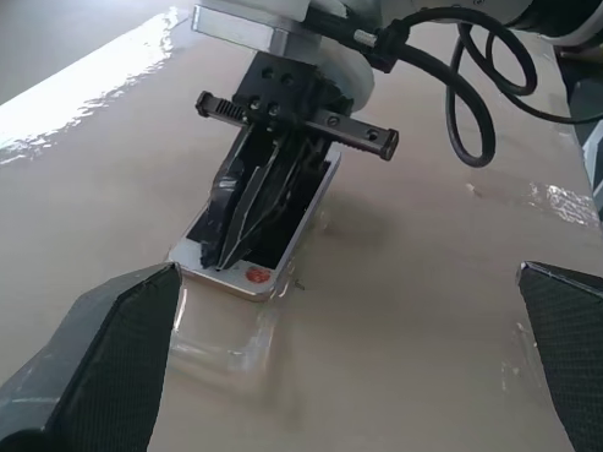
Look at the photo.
the phone near (234, 277) depth (from camera): 23 centimeters.
camera depth of the surface at (180, 142): 30 centimeters.
which nearer the surface at (230, 278) vs the surface at (378, 203): The surface at (230, 278).
farther from camera (the surface at (141, 208) vs the surface at (346, 61)): The surface at (141, 208).
est. distance the phone near (234, 277) to the surface at (332, 309): 5 centimeters.
